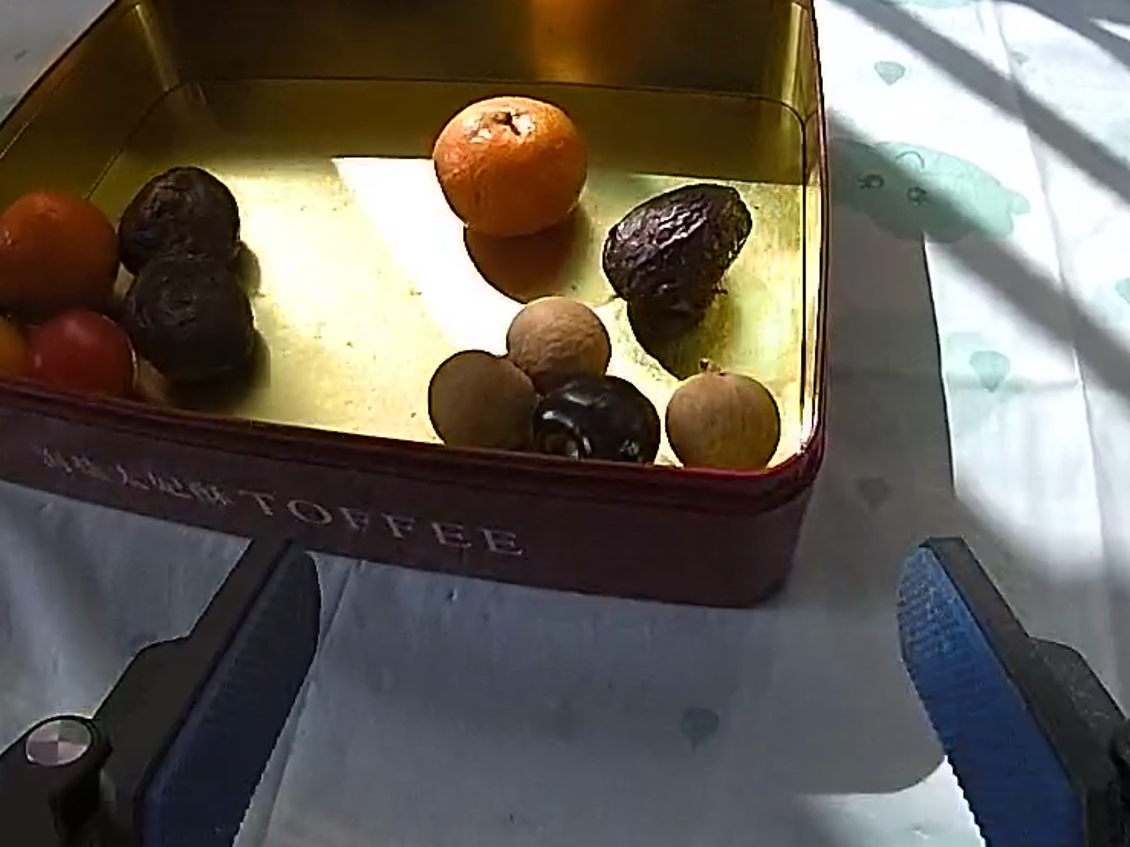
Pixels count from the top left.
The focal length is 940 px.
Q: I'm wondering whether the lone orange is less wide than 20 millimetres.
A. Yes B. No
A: B
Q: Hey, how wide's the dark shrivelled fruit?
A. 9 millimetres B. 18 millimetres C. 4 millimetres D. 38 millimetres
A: D
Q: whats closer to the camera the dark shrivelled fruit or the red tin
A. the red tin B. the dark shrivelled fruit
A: A
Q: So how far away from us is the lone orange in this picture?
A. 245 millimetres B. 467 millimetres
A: A
